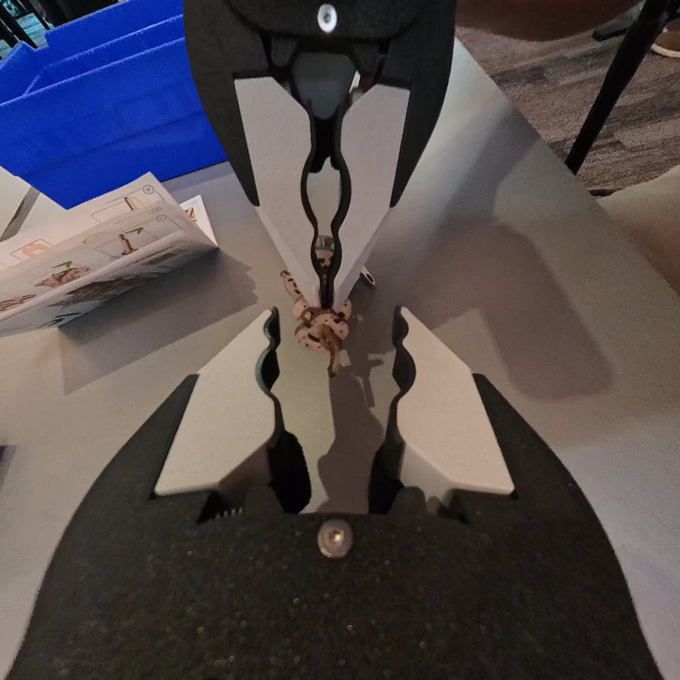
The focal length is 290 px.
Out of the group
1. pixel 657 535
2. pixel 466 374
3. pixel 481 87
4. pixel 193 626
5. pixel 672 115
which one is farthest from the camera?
pixel 672 115

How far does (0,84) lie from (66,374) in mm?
354

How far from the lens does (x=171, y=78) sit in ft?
0.83

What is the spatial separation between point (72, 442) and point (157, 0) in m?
0.50

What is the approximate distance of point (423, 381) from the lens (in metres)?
0.09

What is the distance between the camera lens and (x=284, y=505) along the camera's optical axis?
0.16 m

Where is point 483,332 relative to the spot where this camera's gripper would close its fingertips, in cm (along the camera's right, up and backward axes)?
(9.1, -1.0, -2.9)

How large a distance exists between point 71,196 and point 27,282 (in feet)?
0.73

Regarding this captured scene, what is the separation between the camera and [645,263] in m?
0.18

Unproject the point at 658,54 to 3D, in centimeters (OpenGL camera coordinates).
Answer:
(141.3, 126.9, -126.7)

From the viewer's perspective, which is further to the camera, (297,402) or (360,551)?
(297,402)

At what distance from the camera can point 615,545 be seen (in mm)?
126

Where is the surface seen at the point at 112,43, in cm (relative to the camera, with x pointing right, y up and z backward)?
(-28.8, 37.5, -36.0)

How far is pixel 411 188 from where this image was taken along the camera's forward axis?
25.2 centimetres

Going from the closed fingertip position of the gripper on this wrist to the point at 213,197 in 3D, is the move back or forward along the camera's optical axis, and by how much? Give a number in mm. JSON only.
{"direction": "forward", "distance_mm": 152}

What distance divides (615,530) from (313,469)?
0.473 feet

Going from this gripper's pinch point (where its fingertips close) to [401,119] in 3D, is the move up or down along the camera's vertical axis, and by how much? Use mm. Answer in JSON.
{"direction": "up", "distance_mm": 70}

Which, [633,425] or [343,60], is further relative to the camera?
[633,425]

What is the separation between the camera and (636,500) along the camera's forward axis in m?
0.13

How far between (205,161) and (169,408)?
35.0 cm

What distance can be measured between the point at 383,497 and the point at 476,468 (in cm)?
10.2

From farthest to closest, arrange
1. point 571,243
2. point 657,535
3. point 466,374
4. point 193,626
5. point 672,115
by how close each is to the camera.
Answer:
point 672,115 > point 571,243 > point 657,535 > point 466,374 > point 193,626

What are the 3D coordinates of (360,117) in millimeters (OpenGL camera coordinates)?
(8, 84, -108)

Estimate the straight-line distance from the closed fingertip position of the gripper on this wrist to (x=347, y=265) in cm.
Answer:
2.7

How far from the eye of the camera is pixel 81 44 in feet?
1.18

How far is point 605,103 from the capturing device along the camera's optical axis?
440 millimetres

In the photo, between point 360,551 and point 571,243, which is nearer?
point 360,551
